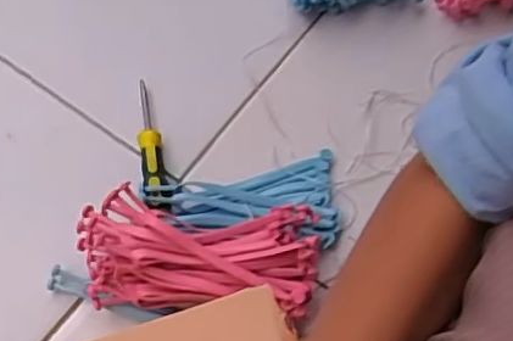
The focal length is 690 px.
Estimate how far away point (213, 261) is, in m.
0.606
